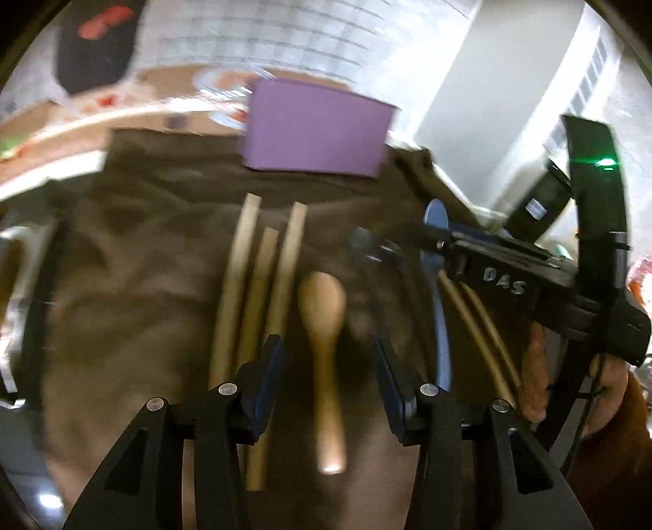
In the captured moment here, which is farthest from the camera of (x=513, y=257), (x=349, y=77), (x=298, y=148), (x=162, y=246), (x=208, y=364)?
(x=349, y=77)

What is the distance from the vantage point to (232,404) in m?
0.069

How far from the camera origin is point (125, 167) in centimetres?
19.1

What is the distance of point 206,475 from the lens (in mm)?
40

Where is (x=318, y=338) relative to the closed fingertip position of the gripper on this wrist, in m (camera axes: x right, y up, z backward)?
(-0.005, -0.010, -0.043)

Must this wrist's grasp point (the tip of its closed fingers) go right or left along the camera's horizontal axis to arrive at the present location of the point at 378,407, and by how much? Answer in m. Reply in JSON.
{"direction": "right", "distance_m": 0.036}

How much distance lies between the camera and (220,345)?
14.8 centimetres

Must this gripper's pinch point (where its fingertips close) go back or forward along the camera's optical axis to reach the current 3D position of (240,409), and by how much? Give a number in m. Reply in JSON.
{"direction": "back", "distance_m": 0.061}

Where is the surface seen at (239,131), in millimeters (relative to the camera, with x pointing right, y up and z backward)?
(-124, 205, -300)

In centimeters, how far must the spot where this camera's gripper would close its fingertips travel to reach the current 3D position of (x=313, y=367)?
4.2

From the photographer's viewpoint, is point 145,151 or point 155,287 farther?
point 145,151

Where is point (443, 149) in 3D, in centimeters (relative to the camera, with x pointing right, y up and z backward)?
(19.1, 20.8, -34.3)

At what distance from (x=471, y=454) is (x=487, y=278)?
0.167 m

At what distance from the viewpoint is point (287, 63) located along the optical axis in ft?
0.822

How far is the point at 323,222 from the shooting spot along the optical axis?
0.245m

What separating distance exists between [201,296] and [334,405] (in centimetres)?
11.9

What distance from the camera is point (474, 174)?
295 mm

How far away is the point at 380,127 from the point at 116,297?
0.327 meters

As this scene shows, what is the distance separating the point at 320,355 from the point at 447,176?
1.113ft

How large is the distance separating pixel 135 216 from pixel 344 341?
0.679ft

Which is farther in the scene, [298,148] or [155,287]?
[298,148]

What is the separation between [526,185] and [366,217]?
29.1 centimetres

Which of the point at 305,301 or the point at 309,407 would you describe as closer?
the point at 309,407

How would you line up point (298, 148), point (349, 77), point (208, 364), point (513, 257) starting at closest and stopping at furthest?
point (513, 257) → point (208, 364) → point (298, 148) → point (349, 77)

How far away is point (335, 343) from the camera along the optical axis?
17.6 cm

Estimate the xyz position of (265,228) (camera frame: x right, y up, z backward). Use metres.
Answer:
(-0.054, 0.042, -0.216)

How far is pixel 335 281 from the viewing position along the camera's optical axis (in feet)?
0.664
